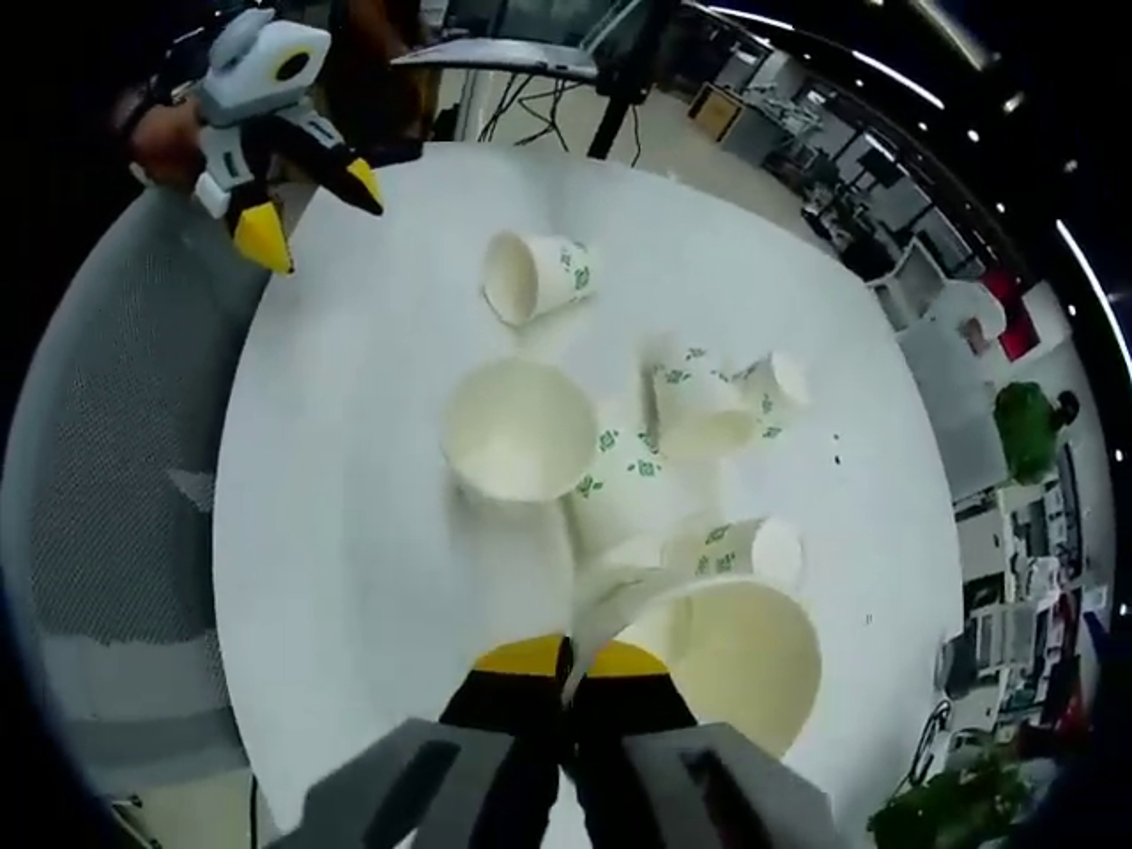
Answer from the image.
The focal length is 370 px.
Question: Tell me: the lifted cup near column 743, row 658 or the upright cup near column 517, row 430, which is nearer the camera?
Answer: lifted cup

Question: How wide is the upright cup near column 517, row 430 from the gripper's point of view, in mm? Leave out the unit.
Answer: 71

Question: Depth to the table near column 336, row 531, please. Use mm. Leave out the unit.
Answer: 198

